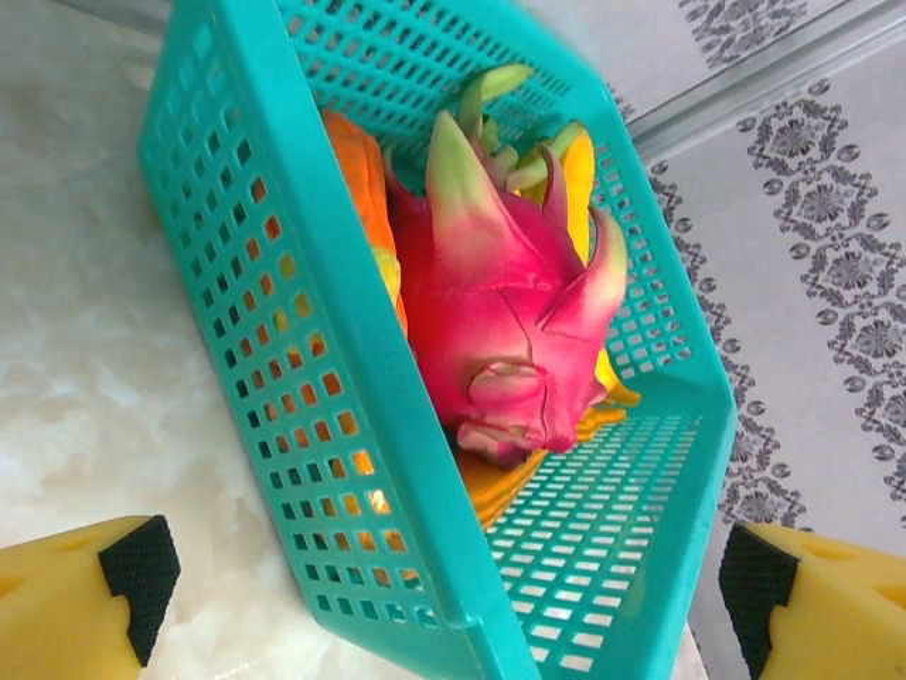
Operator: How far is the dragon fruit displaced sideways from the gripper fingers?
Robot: Right 0.023 m
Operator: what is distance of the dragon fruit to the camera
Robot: 0.213 m
